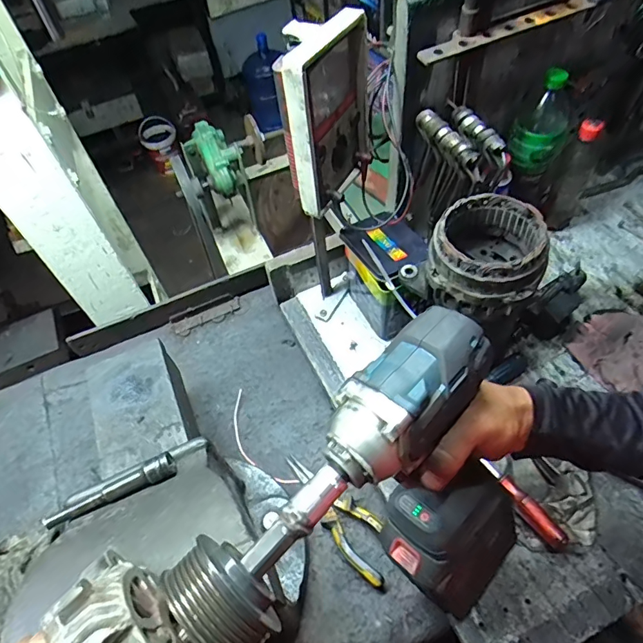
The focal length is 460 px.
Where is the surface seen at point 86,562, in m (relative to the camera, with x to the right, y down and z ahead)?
(-0.185, 0.189, 0.361)

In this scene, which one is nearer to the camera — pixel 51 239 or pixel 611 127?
pixel 51 239

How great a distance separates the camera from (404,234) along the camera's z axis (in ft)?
2.193

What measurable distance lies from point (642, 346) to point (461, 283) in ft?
1.015

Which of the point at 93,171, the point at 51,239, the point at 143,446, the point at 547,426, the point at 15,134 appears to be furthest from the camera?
the point at 93,171

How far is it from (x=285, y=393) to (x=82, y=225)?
0.430 meters

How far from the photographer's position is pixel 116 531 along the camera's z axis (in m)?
0.381

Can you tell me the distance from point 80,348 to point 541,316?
0.743 m

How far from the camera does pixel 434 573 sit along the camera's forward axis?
1.266 feet

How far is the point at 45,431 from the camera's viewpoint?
2.368ft

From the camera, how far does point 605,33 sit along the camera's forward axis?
628 millimetres

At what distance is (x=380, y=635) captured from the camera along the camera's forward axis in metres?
0.519

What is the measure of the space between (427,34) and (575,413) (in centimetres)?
45.1

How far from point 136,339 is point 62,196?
0.259 metres

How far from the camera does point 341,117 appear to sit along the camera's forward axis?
0.512 meters

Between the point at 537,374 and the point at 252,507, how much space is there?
1.453 ft

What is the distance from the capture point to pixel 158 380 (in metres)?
0.574

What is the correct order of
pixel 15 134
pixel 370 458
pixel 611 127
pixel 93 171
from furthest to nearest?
pixel 93 171
pixel 611 127
pixel 15 134
pixel 370 458

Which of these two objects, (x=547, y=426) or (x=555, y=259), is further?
(x=555, y=259)

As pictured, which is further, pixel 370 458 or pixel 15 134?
pixel 15 134

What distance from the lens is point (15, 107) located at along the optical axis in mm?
594

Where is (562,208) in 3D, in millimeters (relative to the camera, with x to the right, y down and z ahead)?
(420, -197, 799)

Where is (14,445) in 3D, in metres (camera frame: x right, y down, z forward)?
(-0.475, 0.192, 0.709)
